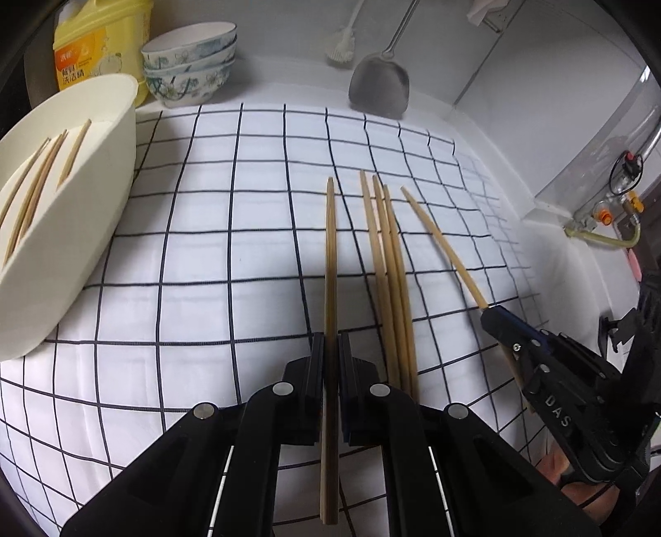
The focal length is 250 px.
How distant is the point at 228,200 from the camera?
0.589 ft

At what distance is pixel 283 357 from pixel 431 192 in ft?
0.762

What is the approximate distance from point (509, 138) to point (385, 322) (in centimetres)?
42.1

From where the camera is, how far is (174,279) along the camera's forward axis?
0.141m

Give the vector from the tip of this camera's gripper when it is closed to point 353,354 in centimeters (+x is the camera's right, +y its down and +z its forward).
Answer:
(1.5, 1.5, 2.5)

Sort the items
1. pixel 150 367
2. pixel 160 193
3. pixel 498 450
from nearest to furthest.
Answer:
1. pixel 498 450
2. pixel 150 367
3. pixel 160 193

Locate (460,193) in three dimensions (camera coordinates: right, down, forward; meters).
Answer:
(0.166, -0.106, 0.282)

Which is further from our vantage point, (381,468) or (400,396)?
(381,468)

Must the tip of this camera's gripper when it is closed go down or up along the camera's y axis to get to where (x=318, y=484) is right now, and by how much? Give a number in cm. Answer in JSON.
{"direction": "down", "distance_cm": 8.6}

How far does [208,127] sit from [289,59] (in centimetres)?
19.8

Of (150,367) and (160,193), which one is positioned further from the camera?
(160,193)

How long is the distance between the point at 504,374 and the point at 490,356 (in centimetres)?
2.6

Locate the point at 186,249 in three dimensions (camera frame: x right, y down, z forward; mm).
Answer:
(-98, -18, 152)

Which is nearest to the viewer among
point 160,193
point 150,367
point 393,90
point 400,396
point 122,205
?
point 400,396

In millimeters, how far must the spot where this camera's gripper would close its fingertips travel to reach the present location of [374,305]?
57

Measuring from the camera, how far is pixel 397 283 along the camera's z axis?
0.611 ft

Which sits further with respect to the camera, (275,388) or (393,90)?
(393,90)

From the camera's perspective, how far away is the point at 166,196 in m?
0.164

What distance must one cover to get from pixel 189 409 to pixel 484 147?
0.543 meters

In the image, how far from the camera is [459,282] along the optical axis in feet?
0.694

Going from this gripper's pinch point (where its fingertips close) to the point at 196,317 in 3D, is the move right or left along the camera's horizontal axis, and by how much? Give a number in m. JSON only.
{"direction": "left", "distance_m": 0.080}

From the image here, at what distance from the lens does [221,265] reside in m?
0.156

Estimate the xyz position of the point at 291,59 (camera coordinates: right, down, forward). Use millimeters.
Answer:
(-59, -327, 276)

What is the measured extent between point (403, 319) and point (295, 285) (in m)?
0.080

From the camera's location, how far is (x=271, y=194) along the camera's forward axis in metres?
0.194

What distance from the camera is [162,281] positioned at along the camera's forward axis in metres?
0.138

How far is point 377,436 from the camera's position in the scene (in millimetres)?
66
